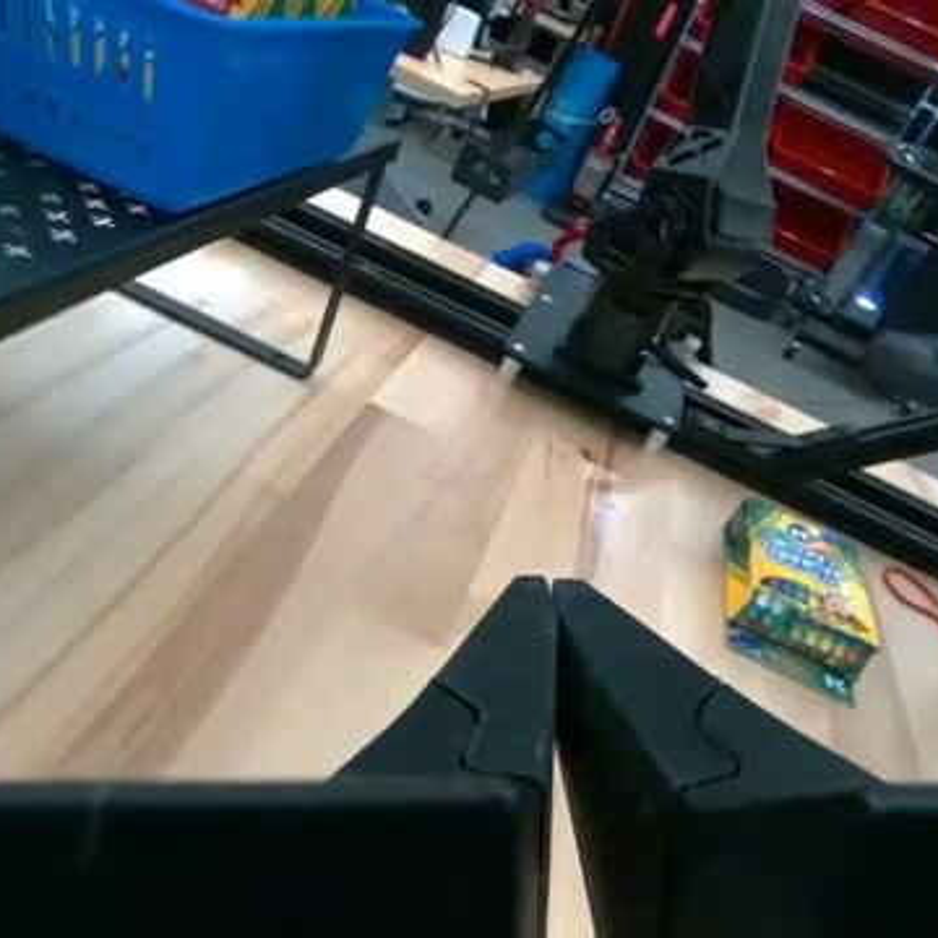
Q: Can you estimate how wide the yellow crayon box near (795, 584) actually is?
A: About 81 millimetres
